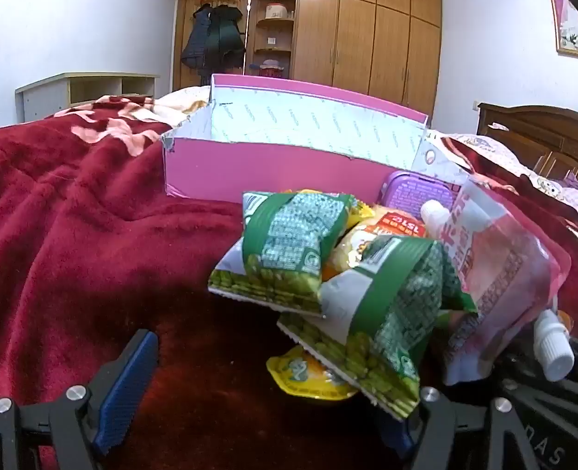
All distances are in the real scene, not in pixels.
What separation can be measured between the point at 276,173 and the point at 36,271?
162 mm

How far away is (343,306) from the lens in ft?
0.253

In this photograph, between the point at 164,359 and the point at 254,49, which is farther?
the point at 254,49

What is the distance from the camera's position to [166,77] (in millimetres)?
2793

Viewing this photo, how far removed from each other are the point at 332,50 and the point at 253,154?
295.3 cm

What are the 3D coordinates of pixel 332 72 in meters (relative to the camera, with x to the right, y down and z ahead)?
(0.493, -1.670, 2.559)

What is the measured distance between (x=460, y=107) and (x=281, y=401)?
3028 mm

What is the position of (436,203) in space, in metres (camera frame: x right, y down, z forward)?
(0.090, -0.020, 0.155)

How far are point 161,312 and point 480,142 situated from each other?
1768 mm

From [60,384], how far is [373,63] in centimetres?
322.2

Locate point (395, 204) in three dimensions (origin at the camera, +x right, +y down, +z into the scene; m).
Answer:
(0.075, -0.022, 0.190)

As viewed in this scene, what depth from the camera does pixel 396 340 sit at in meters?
0.071

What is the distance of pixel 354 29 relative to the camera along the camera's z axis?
232.4 centimetres

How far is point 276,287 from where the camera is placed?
3.64 inches

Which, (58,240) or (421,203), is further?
(421,203)

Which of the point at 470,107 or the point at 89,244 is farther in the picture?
the point at 470,107

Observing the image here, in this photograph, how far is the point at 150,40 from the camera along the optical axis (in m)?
2.175

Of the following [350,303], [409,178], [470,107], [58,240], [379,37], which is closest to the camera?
[350,303]

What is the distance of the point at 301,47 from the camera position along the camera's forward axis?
2.429m

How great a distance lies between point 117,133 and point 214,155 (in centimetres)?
22.5

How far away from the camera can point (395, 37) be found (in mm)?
2338

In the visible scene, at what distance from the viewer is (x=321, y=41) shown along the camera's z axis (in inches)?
94.44

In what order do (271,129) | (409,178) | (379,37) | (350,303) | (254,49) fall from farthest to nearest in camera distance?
(254,49), (379,37), (271,129), (409,178), (350,303)
